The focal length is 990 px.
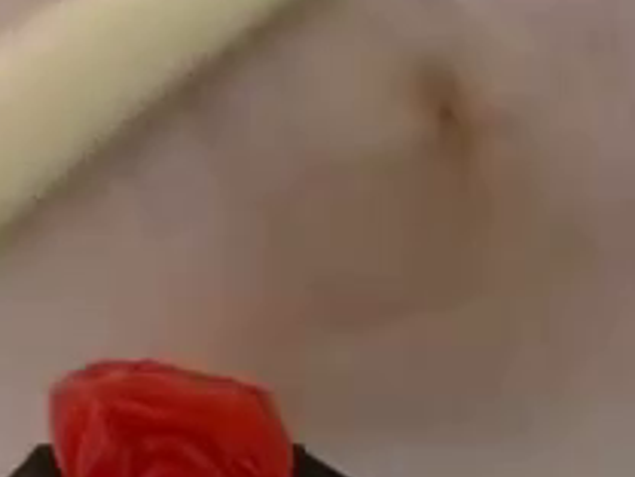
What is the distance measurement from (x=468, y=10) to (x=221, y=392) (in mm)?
46

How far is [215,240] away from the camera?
0.378 feet

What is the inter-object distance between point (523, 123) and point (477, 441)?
1.39 inches

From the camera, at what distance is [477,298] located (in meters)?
0.114

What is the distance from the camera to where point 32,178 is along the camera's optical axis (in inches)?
4.25

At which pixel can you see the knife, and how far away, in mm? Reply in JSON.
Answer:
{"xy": [62, 65], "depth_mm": 103}

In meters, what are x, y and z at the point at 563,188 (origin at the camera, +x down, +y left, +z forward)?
(-0.005, -0.024, 0.111)

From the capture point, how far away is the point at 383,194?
0.112 meters

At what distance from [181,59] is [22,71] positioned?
17 mm

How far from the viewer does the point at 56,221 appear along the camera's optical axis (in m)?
0.117

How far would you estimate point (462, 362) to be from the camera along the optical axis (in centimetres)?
11.6

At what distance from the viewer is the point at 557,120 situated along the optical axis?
0.109 metres

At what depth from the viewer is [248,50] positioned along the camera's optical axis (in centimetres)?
11.0

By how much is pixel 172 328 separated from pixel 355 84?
0.114ft

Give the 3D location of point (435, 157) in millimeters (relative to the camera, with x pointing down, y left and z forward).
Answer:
(-8, -11, 111)
